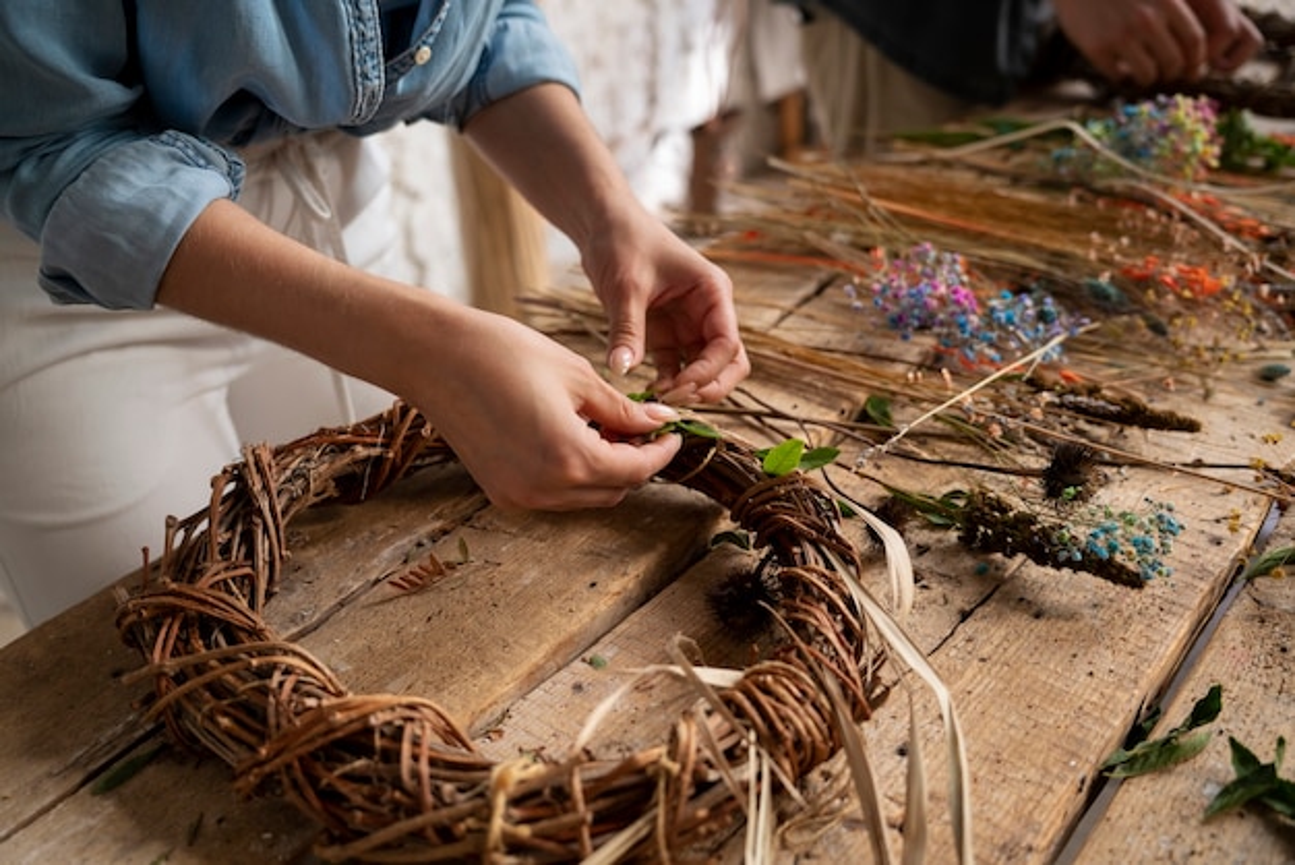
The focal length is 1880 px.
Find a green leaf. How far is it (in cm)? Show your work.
Pixel: (1169, 741)
Edges: (1111, 777), (1221, 706)
Apparent size = √((1221 - 1111)² + (777 - 706)²) = 131 px
Physical size ≈ 7.5 cm
Depth = focal length · physical size / apparent size = 1880 · 7.5 / 131 = 107.6 cm
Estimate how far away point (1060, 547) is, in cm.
121.0
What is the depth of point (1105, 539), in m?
1.21
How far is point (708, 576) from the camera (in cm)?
124.7
